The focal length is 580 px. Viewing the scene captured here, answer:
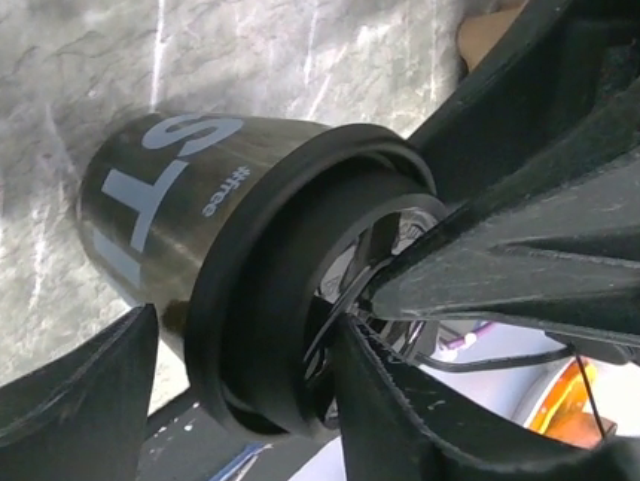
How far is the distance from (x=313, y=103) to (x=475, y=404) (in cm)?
19.6

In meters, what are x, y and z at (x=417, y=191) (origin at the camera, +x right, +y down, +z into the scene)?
(0.023, -0.012, 0.144)

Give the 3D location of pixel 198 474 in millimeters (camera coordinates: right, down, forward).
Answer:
(-64, 124, 300)

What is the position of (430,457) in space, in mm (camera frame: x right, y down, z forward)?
(12, 24, 64)

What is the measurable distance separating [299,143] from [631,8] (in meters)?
0.09

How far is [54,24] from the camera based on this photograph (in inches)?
6.58

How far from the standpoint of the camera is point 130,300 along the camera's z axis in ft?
0.55

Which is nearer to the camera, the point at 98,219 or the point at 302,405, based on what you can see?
the point at 302,405

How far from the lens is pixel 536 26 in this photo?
0.16 meters

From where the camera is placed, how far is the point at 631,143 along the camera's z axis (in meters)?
0.12

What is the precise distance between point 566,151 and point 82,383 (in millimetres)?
107

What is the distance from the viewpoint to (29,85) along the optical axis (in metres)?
0.17

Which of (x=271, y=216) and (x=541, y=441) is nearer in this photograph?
(x=541, y=441)

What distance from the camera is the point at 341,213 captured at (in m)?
0.13

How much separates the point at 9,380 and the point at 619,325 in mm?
194

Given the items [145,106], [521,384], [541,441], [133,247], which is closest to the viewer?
[541,441]

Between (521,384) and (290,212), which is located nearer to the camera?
(290,212)

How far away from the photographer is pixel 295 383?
12.8 centimetres

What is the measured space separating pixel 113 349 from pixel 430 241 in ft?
0.26

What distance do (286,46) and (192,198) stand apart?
11.8cm

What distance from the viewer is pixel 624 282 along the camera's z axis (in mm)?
152

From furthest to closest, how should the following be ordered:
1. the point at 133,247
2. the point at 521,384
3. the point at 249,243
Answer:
the point at 521,384 → the point at 133,247 → the point at 249,243

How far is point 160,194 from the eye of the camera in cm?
15.4
